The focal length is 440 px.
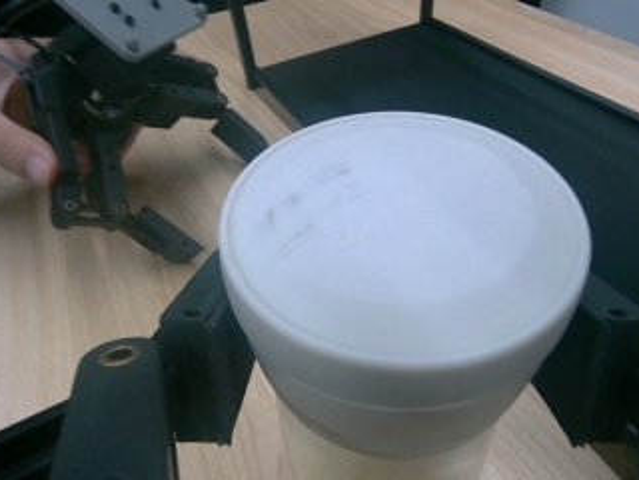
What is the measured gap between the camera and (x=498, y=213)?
0.193 feet

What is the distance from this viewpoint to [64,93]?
0.680 feet

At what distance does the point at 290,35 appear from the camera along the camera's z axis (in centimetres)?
41.5

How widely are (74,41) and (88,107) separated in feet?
0.095

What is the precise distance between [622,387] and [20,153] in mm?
231

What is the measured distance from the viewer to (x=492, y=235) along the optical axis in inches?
2.22

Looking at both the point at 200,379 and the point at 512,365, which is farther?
the point at 200,379

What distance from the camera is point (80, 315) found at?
210 millimetres

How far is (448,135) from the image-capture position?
0.070 metres

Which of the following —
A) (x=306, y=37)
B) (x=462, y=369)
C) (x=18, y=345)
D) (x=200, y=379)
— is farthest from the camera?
(x=306, y=37)

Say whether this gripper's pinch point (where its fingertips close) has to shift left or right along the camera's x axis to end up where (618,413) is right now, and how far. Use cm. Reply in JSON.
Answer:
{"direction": "right", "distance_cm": 3.3}

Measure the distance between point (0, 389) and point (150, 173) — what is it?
0.149 meters

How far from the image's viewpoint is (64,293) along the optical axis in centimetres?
22.0

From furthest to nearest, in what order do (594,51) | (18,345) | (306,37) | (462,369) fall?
(306,37) > (594,51) > (18,345) > (462,369)

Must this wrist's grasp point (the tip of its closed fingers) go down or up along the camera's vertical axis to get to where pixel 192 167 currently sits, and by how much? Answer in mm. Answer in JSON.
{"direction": "up", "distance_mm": 54}

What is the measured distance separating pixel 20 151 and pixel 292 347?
0.661ft

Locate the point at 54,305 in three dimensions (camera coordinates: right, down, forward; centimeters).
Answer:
(-12.7, 3.1, 21.6)

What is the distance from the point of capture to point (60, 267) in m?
0.234

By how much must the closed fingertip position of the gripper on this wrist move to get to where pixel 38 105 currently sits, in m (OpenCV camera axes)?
(-0.142, -0.067, 0.092)

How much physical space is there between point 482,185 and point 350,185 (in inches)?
0.76

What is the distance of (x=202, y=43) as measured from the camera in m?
0.437

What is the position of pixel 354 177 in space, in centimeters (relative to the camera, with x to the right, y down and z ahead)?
(0.5, -0.9, 6.5)

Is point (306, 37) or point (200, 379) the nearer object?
point (200, 379)

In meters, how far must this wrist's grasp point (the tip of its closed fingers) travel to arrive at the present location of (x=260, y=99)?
0.269

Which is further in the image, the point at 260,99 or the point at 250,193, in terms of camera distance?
the point at 260,99

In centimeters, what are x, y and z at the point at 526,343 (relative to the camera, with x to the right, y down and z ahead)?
(2.3, 1.2, 4.7)
